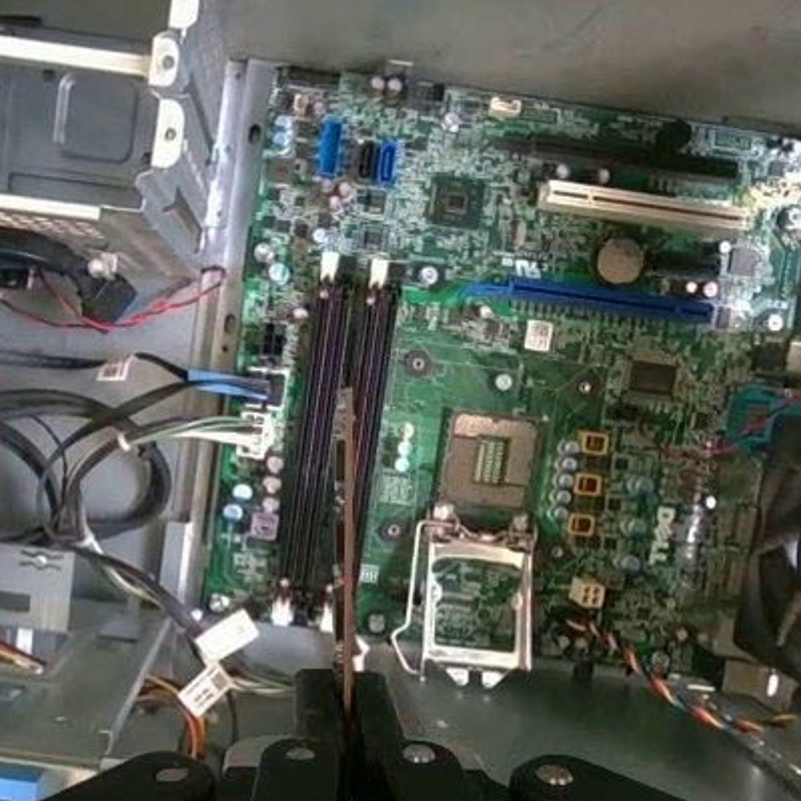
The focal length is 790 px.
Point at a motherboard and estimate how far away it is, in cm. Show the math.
Pixel: (539, 293)
Edge pixels: (450, 672), (549, 104)
Span in the image = √((549 - 450)² + (672 - 104)²) = 577 px
True span ≈ 24.8 cm
Depth = focal length × true span / span in the image = 790 × 24.8 / 577 = 34.0 cm
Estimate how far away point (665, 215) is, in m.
0.333
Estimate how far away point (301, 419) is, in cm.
34.4
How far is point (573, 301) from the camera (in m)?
0.347
